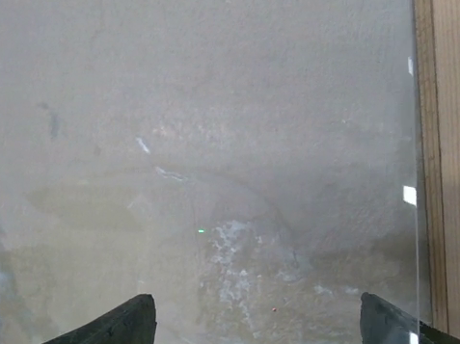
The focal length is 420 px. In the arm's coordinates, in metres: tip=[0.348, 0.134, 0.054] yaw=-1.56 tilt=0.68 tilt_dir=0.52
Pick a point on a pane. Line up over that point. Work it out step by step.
Pane: pixel (158, 141)
Spot straight below the gripper: (288, 272)
Gap right in the image: about -0.061 m
Gap up in the image: about 0.056 m
Image right, in the arm's axes = (cos(yaw), sin(yaw)) = (cos(-1.56), sin(-1.56)) = (0.011, -1.000)
Image up, in the arm's axes = (-sin(yaw), cos(yaw)) = (1.000, 0.011)
Move = gap right * image right + gap up * image up = -0.061 * (0.011, -1.000) + 0.056 * (1.000, 0.011) = (0.055, 0.062) m
New position = tip + move = (0.348, 0.134) + (0.055, 0.062) = (0.403, 0.196) m
Distance to move = sqrt(0.055^2 + 0.062^2) = 0.083 m
Lined up already (within 0.02 m)? 0.083 >= 0.02, so no
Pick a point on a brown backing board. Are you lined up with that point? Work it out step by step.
Brown backing board: pixel (450, 13)
Spot straight below the gripper: (288, 272)
Gap right in the image: about 0.056 m
Gap up in the image: about 0.097 m
Image right, in the arm's axes = (cos(yaw), sin(yaw)) = (cos(-1.56), sin(-1.56)) = (0.011, -1.000)
Image up, in the arm's axes = (-sin(yaw), cos(yaw)) = (1.000, 0.011)
Move = gap right * image right + gap up * image up = 0.056 * (0.011, -1.000) + 0.097 * (1.000, 0.011) = (0.098, -0.055) m
New position = tip + move = (0.348, 0.134) + (0.098, -0.055) = (0.446, 0.079) m
Distance to move = sqrt(0.098^2 + (-0.055)^2) = 0.112 m
Lined up (within 0.02 m)? 0.112 >= 0.02, so no
